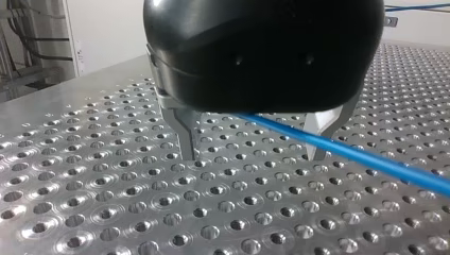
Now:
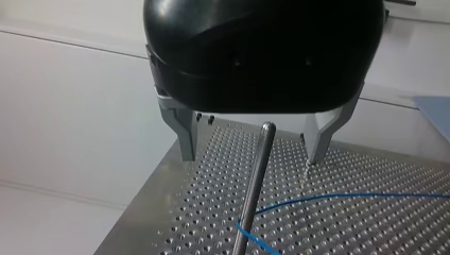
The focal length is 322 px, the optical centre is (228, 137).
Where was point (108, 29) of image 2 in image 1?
out of view
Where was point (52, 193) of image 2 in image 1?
hidden
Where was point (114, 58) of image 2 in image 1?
out of view
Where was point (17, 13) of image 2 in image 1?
out of view
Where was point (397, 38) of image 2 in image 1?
out of view
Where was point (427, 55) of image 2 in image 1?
out of view
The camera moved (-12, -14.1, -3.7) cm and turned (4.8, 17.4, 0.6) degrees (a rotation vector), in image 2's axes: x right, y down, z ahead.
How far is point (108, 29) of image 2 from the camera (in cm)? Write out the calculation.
Same point in image 1: out of view, so can't triangulate
Estimated depth ≈ 141.5 cm
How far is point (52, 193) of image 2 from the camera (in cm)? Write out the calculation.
Same point in image 1: hidden, so can't triangulate
Estimated depth ≈ 144.3 cm
